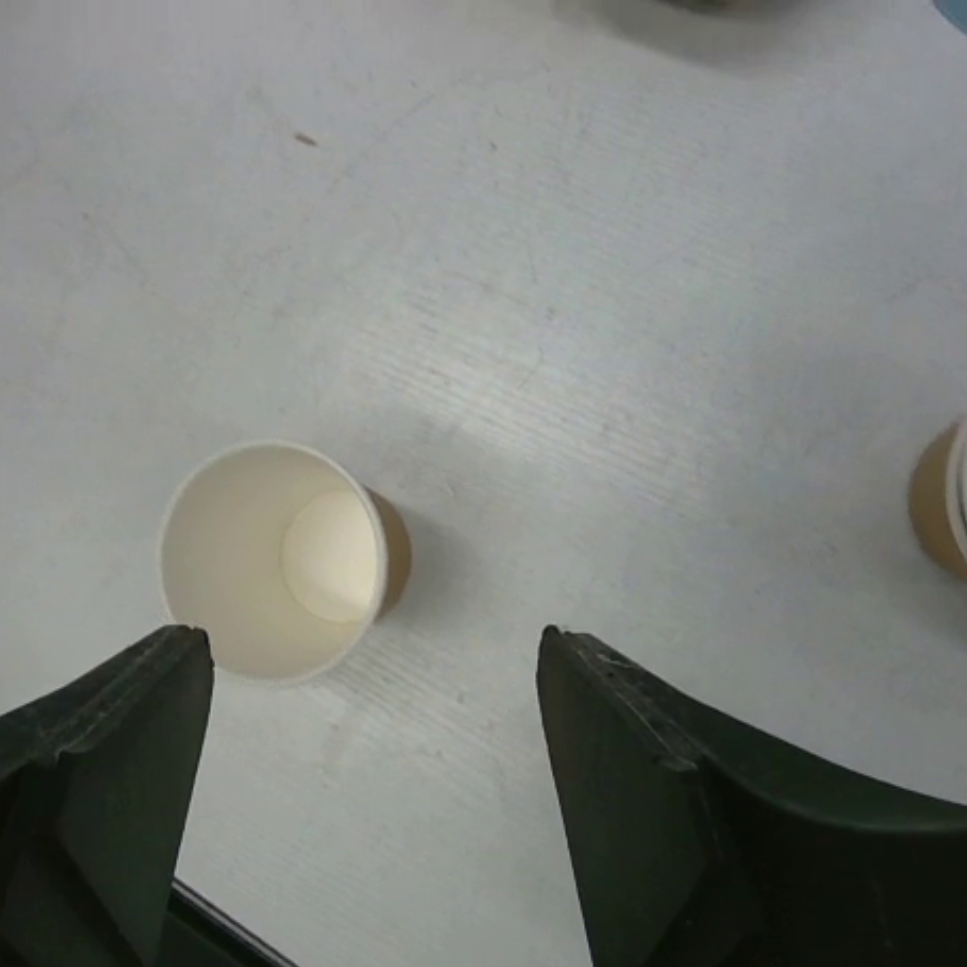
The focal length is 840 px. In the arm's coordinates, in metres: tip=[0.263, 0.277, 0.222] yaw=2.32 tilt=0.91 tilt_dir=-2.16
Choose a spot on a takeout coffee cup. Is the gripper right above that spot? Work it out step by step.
Takeout coffee cup: pixel (283, 557)
Spot straight below the gripper: (512, 557)
Error right in the picture ≈ -0.107 m
Error up in the picture ≈ -0.002 m
Picture right, in the arm's axes = (cos(yaw), sin(yaw)) = (cos(2.32), sin(2.32)) = (-0.681, 0.732)
Picture up, in the arm's axes = (-sin(yaw), cos(yaw)) = (-0.732, -0.681)
Move = error right × picture right + error up × picture up = -0.107 × (-0.681, 0.732) + (-0.002) × (-0.732, -0.681) = (0.074, -0.077) m
New position = tip + move = (0.263, 0.277) + (0.074, -0.077) = (0.337, 0.200) m
Length of the move = √(0.074² + (-0.077)²) = 0.107 m
Lined up (within 0.02 m)? 0.107 ≥ 0.02, so no
